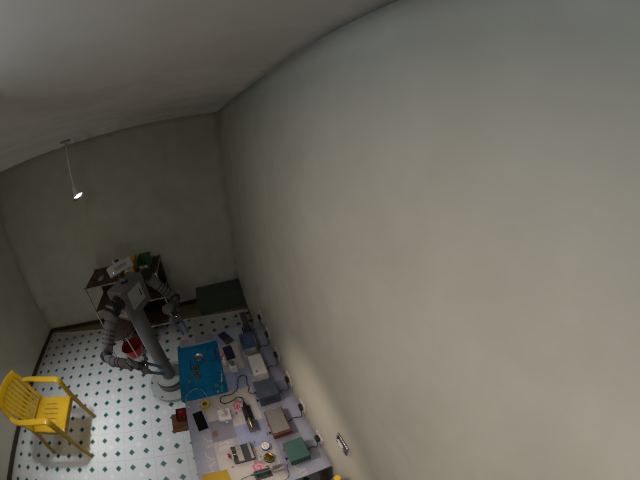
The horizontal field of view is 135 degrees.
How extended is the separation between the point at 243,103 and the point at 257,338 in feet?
5.73

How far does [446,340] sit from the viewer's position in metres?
0.32

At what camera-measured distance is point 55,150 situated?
6.537 ft

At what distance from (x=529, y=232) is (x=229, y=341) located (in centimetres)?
225.1

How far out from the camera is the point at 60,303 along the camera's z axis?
2585 millimetres

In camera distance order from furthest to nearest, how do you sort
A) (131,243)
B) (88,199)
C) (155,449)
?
(131,243), (88,199), (155,449)

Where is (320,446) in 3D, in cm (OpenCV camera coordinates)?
(0.3, 120.2, 126.8)

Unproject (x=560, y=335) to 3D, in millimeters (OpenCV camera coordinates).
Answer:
(217, 86, 167)

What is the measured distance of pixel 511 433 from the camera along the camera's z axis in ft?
0.69

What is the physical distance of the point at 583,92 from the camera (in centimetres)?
11.2

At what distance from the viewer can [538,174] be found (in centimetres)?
17.2

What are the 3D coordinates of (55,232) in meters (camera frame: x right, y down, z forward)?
(-3.375, -0.096, 2.305)

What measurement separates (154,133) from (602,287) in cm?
344.5

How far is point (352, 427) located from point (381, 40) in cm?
96.5

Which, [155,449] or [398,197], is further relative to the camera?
[155,449]

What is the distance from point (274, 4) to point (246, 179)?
4.144 ft

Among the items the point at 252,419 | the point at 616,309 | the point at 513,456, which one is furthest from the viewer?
the point at 252,419

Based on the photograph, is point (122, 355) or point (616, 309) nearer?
point (616, 309)

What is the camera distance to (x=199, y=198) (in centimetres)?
308.9

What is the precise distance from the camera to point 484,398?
0.26 m

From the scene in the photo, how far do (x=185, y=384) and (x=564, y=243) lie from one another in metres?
2.15

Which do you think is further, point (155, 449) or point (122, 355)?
point (122, 355)

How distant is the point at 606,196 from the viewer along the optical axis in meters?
0.12
